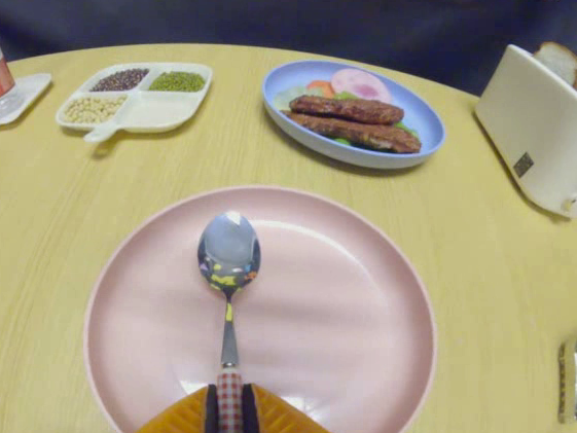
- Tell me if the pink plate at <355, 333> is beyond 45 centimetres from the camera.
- No.
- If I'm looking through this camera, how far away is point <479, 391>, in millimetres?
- 185 millimetres.
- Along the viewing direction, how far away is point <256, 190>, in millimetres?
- 234 millimetres.
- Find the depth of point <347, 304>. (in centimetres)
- 21.0 centimetres.
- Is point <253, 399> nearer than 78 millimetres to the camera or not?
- No.
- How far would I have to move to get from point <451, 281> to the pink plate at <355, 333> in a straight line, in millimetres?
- 112 millimetres.
